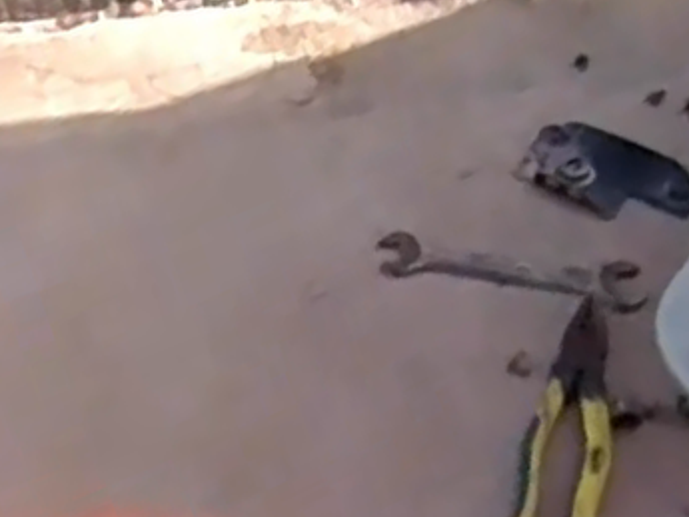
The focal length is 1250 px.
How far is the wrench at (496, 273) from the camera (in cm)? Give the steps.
Opposite edges: (380, 257), (643, 295)
Physical span across the view ≈ 19.2 cm
Span in the image = √((643 - 380)² + (295 - 257)²) = 266 px
Depth = focal length × physical span / span in the image = 1250 × 19.2 / 266 = 90.2 cm
